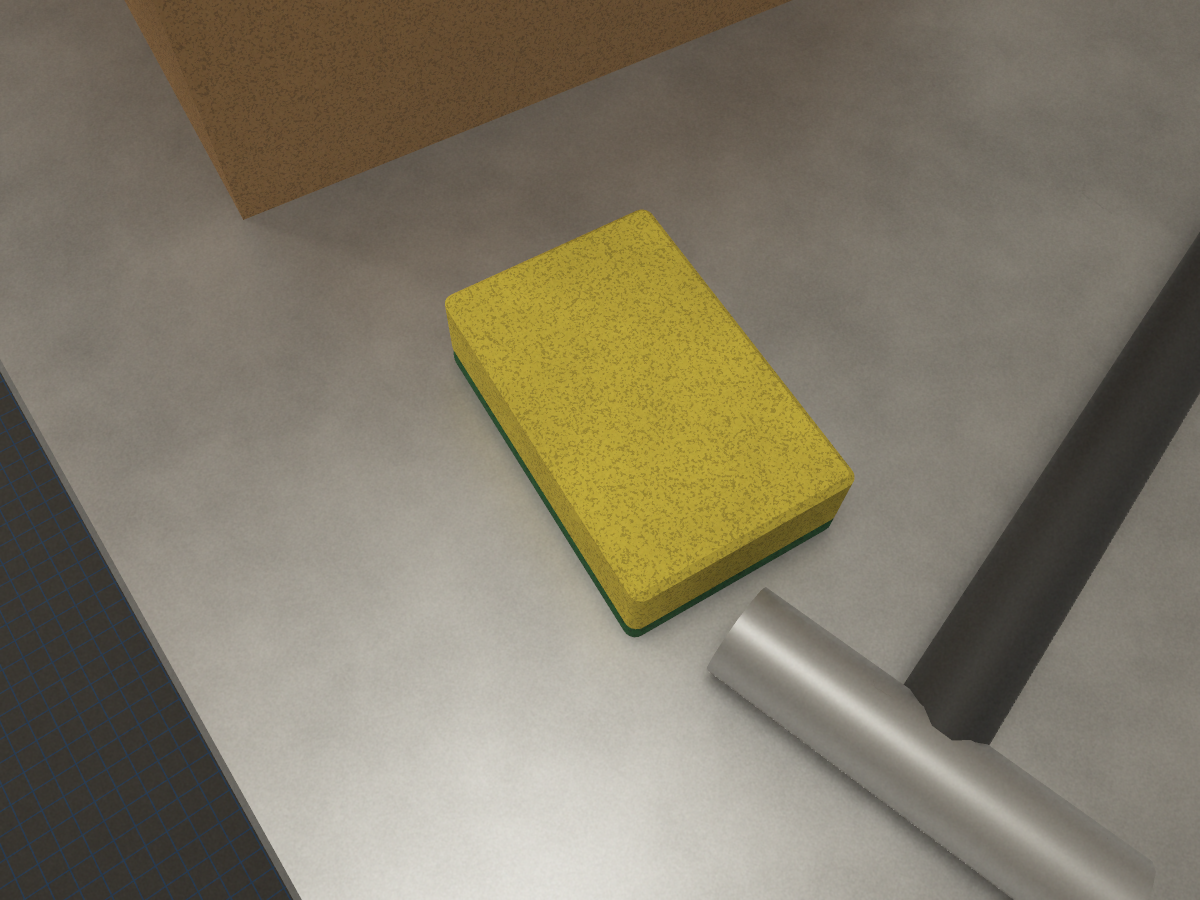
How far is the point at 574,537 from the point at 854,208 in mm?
160

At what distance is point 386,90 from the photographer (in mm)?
344

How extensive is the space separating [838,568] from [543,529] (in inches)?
3.35

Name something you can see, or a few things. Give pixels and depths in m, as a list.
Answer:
- sponge (644, 418): 0.288 m

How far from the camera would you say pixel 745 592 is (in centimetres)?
29.9

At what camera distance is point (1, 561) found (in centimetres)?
103.5

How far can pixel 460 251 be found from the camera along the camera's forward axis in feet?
1.156

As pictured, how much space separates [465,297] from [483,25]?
101 mm

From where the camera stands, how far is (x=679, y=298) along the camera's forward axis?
0.307 meters

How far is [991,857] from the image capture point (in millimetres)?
248

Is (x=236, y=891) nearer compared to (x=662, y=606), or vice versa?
(x=662, y=606)

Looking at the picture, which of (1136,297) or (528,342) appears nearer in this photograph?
(528,342)

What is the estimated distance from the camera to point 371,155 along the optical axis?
36.3 centimetres

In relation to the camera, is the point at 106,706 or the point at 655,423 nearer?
the point at 655,423

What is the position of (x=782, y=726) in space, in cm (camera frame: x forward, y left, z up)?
(27.3, -4.7, -7.1)

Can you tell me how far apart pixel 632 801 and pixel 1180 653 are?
6.21 inches

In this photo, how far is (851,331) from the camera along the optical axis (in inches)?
13.44

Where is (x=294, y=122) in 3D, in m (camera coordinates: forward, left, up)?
(0.335, 0.096, 0.103)
